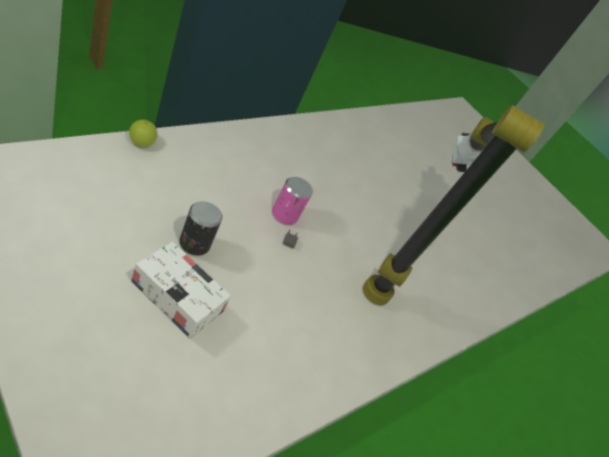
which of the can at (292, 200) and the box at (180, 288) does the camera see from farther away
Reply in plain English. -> The can, I'd say.
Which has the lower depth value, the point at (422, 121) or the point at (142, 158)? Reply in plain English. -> That would be the point at (142, 158).
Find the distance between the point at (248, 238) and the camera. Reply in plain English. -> 1.35 metres or so.
